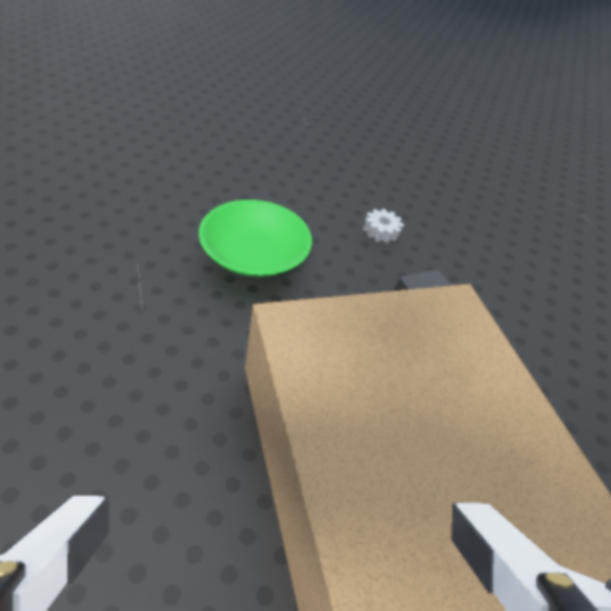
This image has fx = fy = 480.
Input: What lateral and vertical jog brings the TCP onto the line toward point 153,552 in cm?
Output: 7.3cm to the left, then 8.3cm down
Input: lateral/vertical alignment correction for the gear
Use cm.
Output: 10.3cm to the right, then 13.5cm up
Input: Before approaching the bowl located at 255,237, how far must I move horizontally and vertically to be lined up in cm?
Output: 2.5cm to the left, then 12.1cm up
